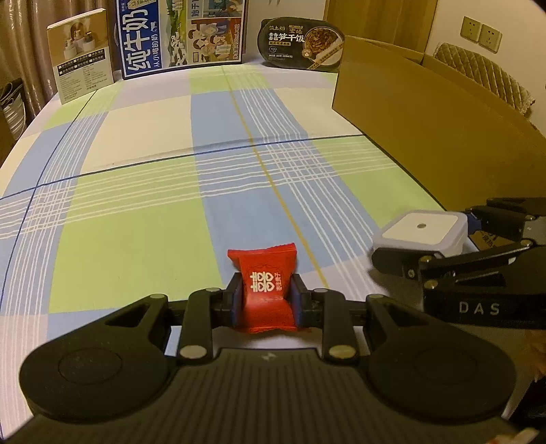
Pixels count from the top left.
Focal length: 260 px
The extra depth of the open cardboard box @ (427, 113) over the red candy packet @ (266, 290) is 3.4 in.
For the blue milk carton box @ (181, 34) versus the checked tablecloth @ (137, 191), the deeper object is the blue milk carton box.
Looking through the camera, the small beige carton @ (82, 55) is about 13.1 in away.
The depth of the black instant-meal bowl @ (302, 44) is 19.0 in.
